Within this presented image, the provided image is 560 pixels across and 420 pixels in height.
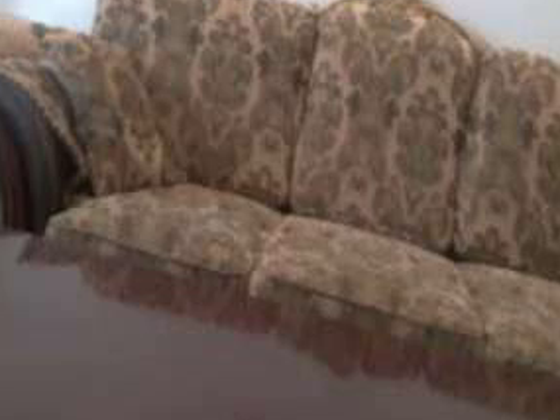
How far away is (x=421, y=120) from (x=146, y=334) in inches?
53.51

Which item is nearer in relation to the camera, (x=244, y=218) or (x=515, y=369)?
(x=515, y=369)

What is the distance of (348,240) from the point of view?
1882mm

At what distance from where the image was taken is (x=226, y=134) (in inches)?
83.90

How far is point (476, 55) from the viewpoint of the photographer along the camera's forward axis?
2121 millimetres

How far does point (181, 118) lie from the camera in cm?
214.2

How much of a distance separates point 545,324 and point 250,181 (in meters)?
0.971

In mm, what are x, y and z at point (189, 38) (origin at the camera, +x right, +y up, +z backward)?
(-304, 431, -2158)

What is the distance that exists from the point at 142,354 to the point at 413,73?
1445mm

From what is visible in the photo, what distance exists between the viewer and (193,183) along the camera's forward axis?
82.94 inches

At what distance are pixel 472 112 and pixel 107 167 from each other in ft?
3.806

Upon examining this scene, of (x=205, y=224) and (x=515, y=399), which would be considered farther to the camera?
(x=205, y=224)

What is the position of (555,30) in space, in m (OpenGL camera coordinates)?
(0.979, 0.479, -2.309)

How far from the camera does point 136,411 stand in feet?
2.481

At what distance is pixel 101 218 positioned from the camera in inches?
64.12

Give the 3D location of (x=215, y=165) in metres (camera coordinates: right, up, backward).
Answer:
(-0.217, 0.109, -2.128)

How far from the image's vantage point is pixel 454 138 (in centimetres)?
209.1

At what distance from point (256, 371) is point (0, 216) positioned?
1.034 meters

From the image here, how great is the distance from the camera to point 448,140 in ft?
6.861

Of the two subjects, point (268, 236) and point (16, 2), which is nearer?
point (268, 236)

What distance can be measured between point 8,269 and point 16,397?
1.211 ft

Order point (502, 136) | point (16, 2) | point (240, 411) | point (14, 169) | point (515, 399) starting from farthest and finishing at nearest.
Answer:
point (16, 2), point (502, 136), point (14, 169), point (515, 399), point (240, 411)

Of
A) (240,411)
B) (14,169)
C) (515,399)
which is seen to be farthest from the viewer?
(14,169)
